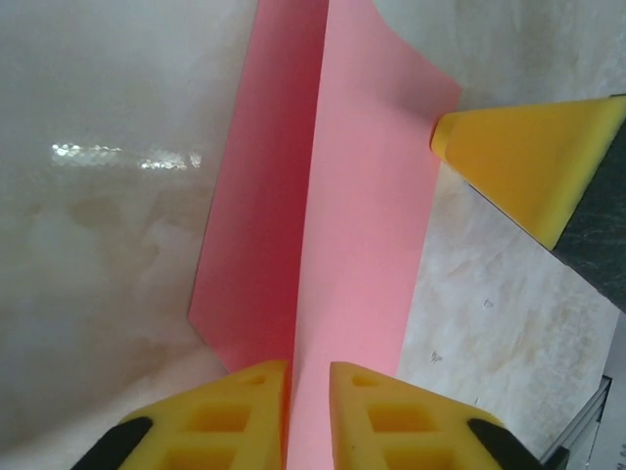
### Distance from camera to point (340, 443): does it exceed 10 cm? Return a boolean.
False

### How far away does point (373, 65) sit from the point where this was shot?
11.9 cm.

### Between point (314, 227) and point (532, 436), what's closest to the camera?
Point (314, 227).

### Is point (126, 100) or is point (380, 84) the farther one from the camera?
Point (380, 84).

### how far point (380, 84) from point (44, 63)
9.1 cm.

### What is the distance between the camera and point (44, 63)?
6.9 cm.

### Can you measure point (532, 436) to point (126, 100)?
43.8 cm.

